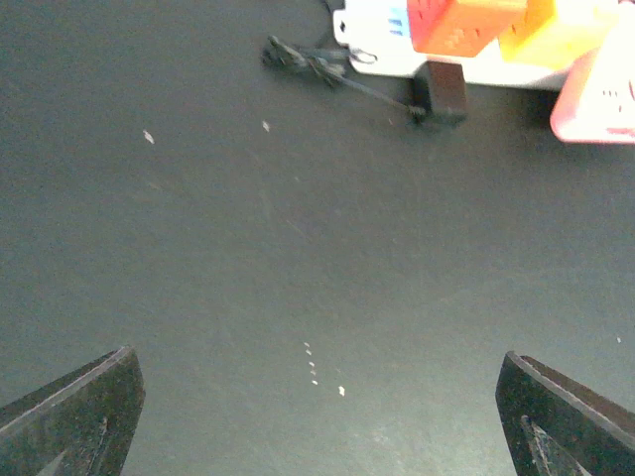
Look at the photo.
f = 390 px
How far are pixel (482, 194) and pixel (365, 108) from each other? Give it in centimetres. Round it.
13
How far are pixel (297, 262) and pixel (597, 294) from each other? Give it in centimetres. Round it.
28
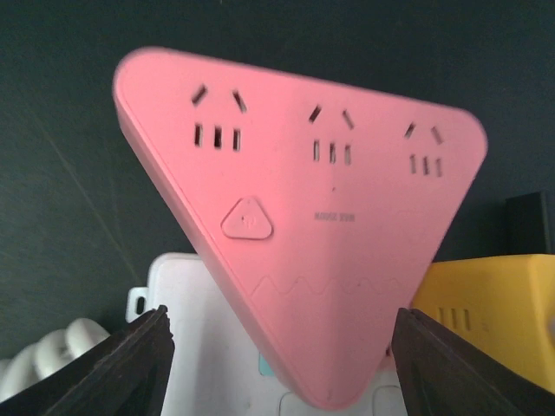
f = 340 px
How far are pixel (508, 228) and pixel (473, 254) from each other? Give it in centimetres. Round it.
4
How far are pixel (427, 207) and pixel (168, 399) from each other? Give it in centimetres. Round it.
12
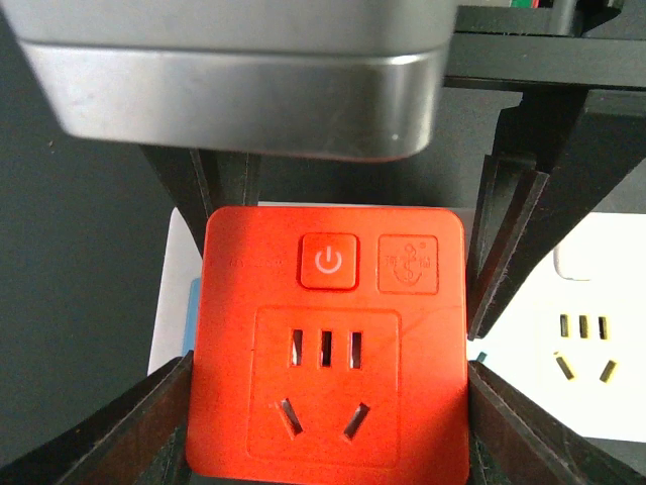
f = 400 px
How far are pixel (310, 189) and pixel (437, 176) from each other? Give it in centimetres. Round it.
6
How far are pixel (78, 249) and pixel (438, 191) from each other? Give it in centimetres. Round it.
18
